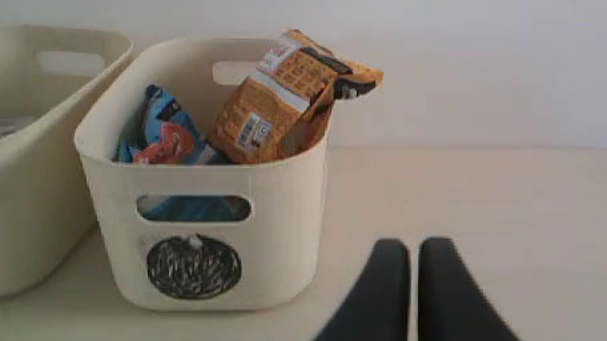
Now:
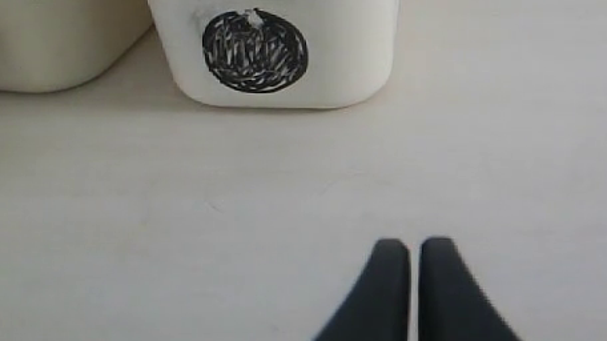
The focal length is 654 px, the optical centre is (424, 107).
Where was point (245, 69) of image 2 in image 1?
[184, 281]
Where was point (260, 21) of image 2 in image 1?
[200, 244]
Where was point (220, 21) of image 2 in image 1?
[164, 244]
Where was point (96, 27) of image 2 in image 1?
[47, 238]
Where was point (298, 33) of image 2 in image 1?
[234, 252]
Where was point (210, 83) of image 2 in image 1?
[152, 292]
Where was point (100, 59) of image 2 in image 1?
[48, 265]
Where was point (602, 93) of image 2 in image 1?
[497, 286]
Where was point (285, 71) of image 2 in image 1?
[220, 281]
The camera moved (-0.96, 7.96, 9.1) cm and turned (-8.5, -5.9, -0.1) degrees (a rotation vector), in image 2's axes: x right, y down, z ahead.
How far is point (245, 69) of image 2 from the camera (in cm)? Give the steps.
In image 1: (184, 281)
Lens distortion: small
Without the rotation = (184, 281) rotated by (8.5, 5.9, 0.1) degrees = (263, 176)
Disparity in y = 176 - 69 = 107 px
Pixels from centre = 176 - 107 = 69 px
Depth = (focal length * move down - pixels from centre * move ahead) / disparity = (654 * 7.96 - 69 * 9.1) / 107 = (5205.84 - 627.9) / 107 = 4577.94 / 107 = 42.8 cm
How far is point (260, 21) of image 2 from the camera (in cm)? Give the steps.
In image 1: (200, 244)
Lens distortion: small
Without the rotation = (200, 244) rotated by (8.5, 5.9, 0.1) degrees = (276, 142)
Disparity in y = 142 - 21 = 121 px
Pixels from centre = 142 - 107 = 35 px
Depth = (focal length * move down - pixels from centre * move ahead) / disparity = (654 * 7.96 - 35 * 9.1) / 121 = (5205.84 - 318.5) / 121 = 4887.34 / 121 = 40.4 cm
